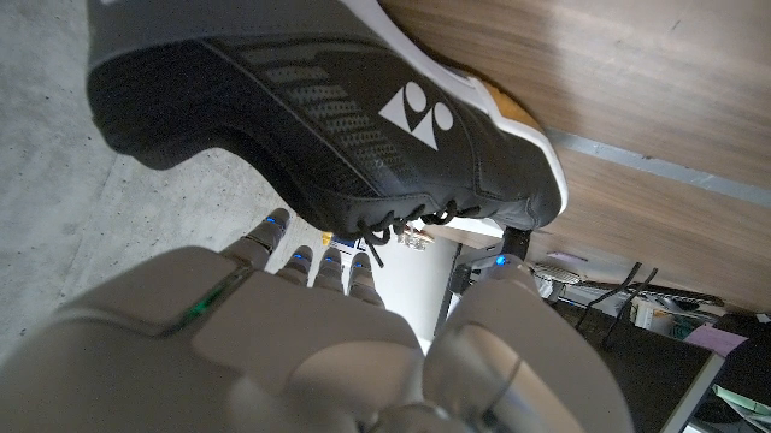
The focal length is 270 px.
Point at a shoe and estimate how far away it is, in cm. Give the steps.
Pixel: (387, 142)
Edges: (95, 122), (536, 122)
Apparent size = 536 − 95 = 441 px
Physical size ≈ 21.8 cm
Distance from the camera = focal length × physical size ÷ apparent size = 270 × 21.8 ÷ 441 = 13.3 cm
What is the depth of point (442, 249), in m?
2.105
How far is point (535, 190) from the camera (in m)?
0.190
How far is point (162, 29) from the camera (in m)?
0.079
